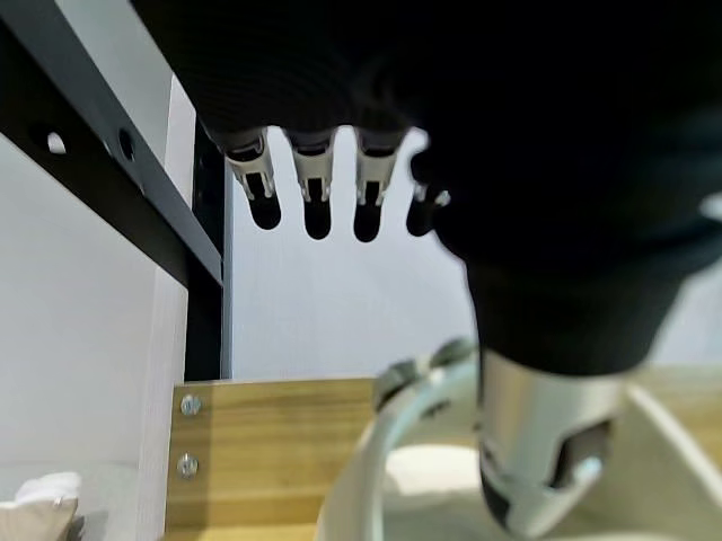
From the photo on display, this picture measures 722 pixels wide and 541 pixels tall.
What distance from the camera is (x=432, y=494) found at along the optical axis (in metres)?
0.11

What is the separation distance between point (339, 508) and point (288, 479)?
0.02m

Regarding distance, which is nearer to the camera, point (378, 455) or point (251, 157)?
point (378, 455)

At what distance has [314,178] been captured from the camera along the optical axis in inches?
6.60

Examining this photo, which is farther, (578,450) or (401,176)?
(401,176)

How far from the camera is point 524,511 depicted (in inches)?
3.72

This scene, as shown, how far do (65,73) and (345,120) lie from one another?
0.06 metres

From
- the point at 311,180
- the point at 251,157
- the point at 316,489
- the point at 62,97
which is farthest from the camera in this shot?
the point at 311,180

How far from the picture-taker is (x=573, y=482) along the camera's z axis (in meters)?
0.08

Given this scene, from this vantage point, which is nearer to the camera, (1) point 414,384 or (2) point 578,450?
(2) point 578,450

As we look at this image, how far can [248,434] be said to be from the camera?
109 millimetres

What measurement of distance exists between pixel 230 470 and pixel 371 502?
0.146ft

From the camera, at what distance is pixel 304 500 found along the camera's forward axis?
0.336 feet

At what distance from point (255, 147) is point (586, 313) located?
0.387 ft

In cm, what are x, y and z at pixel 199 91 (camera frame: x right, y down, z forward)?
(-3.3, -3.9, 6.8)

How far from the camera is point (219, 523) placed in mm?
103

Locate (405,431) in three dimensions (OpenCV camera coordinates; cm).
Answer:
(1.0, 3.8, 9.7)

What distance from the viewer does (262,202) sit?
18.5 centimetres

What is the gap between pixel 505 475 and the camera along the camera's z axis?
3.20 inches

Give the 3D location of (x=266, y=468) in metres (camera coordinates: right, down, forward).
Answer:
(-0.030, 0.053, 0.106)

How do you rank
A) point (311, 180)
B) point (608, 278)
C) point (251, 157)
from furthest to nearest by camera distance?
1. point (311, 180)
2. point (251, 157)
3. point (608, 278)

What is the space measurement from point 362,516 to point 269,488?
31mm

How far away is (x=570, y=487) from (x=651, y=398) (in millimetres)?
86
